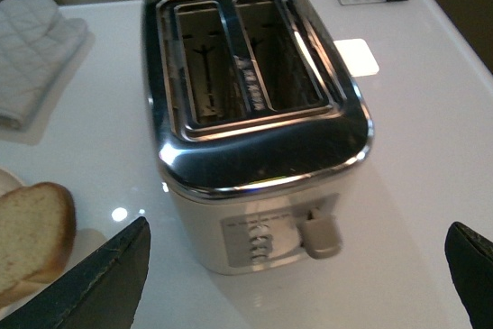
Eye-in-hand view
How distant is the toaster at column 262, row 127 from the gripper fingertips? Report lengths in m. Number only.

0.142

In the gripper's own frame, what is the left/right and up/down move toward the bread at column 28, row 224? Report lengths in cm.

left by 22.9, then down by 15.3

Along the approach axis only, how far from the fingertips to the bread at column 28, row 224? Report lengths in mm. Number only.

174

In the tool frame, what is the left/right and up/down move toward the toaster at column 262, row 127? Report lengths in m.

left by 0.012, then down by 0.035

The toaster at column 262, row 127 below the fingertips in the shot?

no

